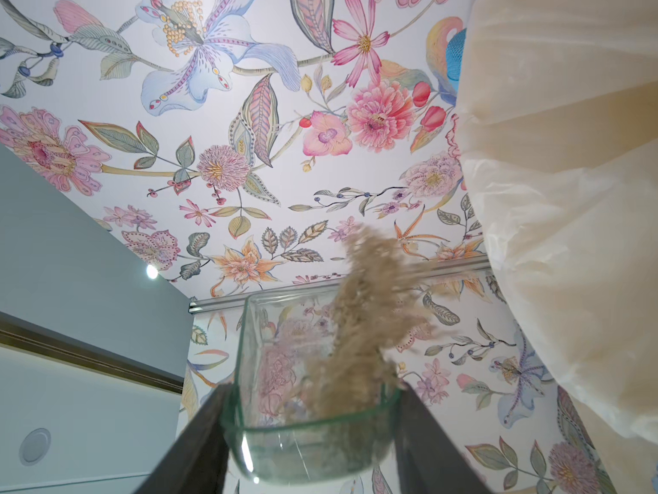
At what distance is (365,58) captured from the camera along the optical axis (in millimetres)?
390

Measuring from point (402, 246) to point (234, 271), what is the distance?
473mm

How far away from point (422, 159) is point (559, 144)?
33.9 centimetres

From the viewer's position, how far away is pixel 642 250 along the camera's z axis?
7.02 inches

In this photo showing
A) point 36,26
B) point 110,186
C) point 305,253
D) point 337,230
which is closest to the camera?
point 36,26

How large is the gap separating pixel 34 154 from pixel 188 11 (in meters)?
0.355

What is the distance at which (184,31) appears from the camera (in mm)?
334

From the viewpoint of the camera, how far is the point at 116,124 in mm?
416

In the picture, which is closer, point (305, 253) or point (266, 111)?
point (266, 111)

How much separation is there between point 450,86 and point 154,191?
0.540m

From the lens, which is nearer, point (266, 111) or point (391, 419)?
point (391, 419)

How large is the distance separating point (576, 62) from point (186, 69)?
1.346 feet

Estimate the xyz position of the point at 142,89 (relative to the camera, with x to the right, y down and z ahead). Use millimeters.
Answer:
(-261, -206, 380)

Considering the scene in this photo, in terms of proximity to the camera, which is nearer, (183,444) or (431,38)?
(183,444)

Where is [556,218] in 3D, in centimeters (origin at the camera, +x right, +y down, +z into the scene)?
(14.7, -1.7, 19.6)

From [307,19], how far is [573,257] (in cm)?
35.6

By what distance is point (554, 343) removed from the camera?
18.8 cm

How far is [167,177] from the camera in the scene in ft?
1.673

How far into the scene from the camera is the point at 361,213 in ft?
2.146

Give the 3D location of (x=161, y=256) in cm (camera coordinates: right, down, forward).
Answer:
(-42.9, 2.1, 70.7)

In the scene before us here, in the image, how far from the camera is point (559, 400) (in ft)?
2.315

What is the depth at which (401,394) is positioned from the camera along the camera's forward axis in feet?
0.294

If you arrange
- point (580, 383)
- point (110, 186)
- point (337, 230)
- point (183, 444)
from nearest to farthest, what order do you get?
point (183, 444) < point (580, 383) < point (110, 186) < point (337, 230)
